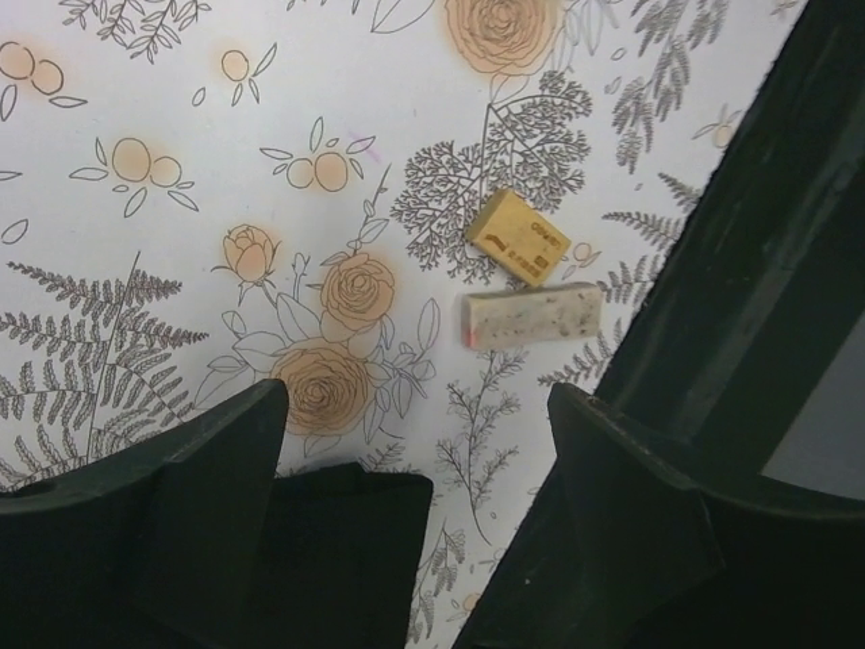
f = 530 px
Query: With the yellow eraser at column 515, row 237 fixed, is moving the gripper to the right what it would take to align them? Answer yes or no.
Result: Yes
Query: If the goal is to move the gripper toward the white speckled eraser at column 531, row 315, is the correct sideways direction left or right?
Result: Right
